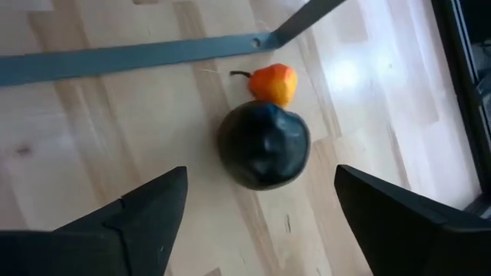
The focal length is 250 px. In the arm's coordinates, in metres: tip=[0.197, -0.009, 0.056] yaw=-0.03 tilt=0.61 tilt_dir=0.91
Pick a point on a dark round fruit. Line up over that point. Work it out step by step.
Dark round fruit: at (263, 131)
Spot straight below the gripper: (230, 176)
Error right in the picture ≈ 0.012 m
Error up in the picture ≈ 0.026 m
Picture right, in the arm's axes = (cos(yaw), sin(yaw)) = (cos(-0.03), sin(-0.03)) = (1.000, -0.030)
Picture up, in the arm's axes = (-sin(yaw), cos(yaw)) = (0.030, 1.000)
Move = error right · picture right + error up · picture up = 0.012 · (1.000, -0.030) + 0.026 · (0.030, 1.000) = (0.013, 0.026) m
Goal = tip + move = (0.197, -0.009) + (0.013, 0.026) = (0.210, 0.017) m
Length of the move = √(0.013² + 0.026²) = 0.029 m
Lined up before moving (within 0.02 m)? 0.029 ≥ 0.02, so no
